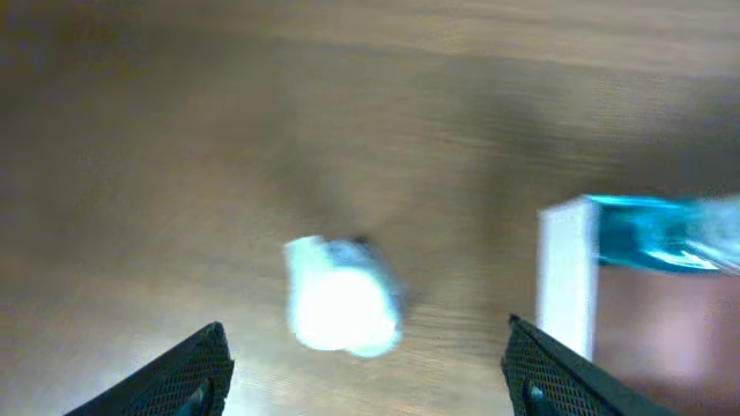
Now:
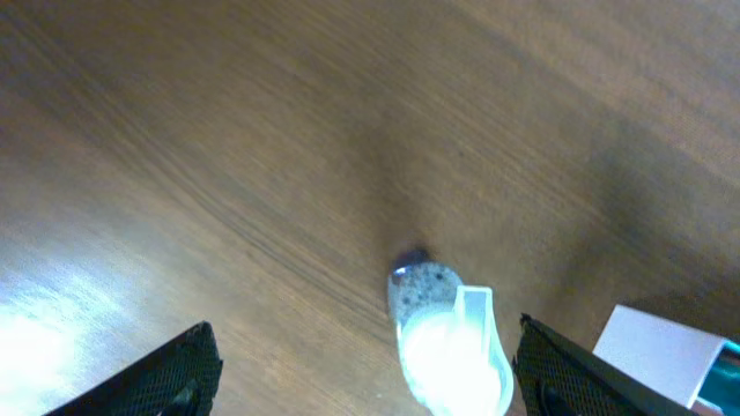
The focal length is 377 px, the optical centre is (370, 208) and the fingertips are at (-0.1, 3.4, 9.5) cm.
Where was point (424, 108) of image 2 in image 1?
[316, 127]
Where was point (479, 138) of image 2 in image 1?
[369, 130]
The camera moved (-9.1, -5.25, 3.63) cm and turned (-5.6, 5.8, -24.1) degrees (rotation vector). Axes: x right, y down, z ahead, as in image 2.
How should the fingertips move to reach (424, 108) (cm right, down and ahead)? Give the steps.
In image 1: (316, 127)
Lens distortion: small
Without the rotation = (316, 127) rotated by (5.6, -5.8, 24.1) degrees = (323, 63)
Parallax in x = 323 - 424 = -101 px
Pixels from centre = 323 - 370 = -47 px
Depth = (focal length * move right - pixels from centre * move ahead) / parallax = (377 * (-9.1) - (-47) * 3.63) / (-101) = (-3430.7 - (-170.61)) / (-101) = -3260.09 / (-101) = 32.3 cm
Right of the camera = (x - centre x) * depth / focal length = (424 - 370) * 32.3 / 377 = 4.6 cm
Down from the camera = (y - centre y) * depth / focal length = (108 - 208) * 32.3 / 377 = -8.6 cm
From the fingertips = (right, down, depth) - fingertips = (4.6, -8.6, 32.3) - (-0.1, 3.4, 9.5) = (4.7, -12.0, 22.8) cm
Between the fingers? no
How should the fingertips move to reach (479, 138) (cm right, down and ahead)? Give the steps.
In image 1: (369, 130)
Lens distortion: small
Without the rotation = (369, 130) rotated by (5.6, -5.8, 24.1) degrees = (372, 90)
Parallax in x = 372 - 479 = -107 px
Pixels from centre = 372 - 370 = 2 px
Depth = (focal length * move right - pixels from centre * move ahead) / parallax = (377 * (-9.1) - 2 * 3.63) / (-107) = (-3430.7 - 7.26) / (-107) = -3437.96 / (-107) = 32.1 cm
Right of the camera = (x - centre x) * depth / focal length = (479 - 370) * 32.1 / 377 = 9.3 cm
Down from the camera = (y - centre y) * depth / focal length = (138 - 208) * 32.1 / 377 = -6.0 cm
From the fingertips = (right, down, depth) - fingertips = (9.3, -6.0, 32.1) - (-0.1, 3.4, 9.5) = (9.4, -9.4, 22.6) cm
Between the fingers? no
